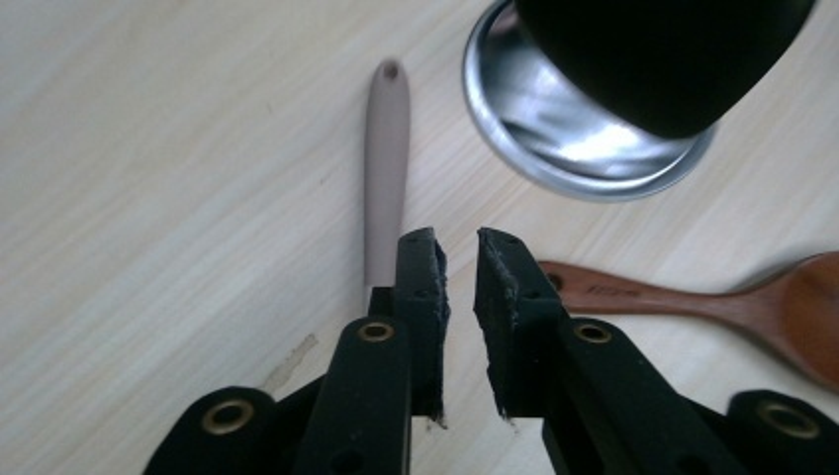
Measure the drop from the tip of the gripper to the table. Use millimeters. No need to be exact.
The tips are 96 mm up.
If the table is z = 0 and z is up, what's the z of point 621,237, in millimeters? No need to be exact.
It's 0 mm up.
